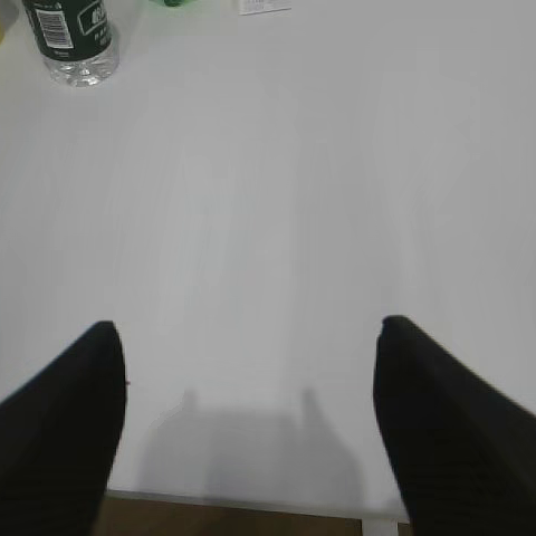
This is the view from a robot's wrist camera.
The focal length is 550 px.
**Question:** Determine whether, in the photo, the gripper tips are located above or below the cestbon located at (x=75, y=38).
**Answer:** below

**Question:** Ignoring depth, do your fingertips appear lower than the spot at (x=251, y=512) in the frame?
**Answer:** no

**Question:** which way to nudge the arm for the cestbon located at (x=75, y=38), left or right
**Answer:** left

